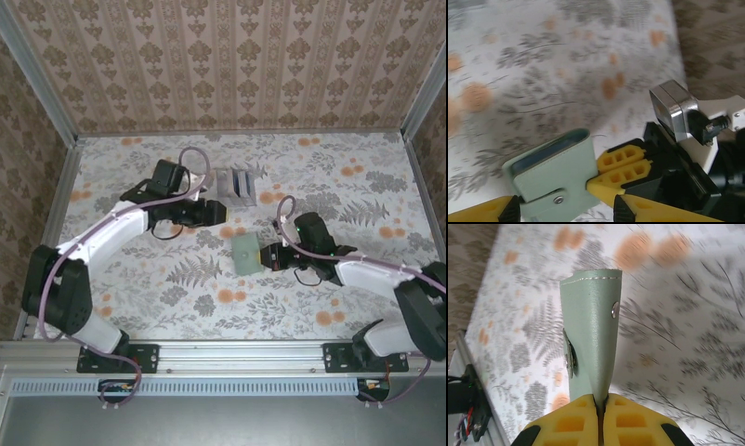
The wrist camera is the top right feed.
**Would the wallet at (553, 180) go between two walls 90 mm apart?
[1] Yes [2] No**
1

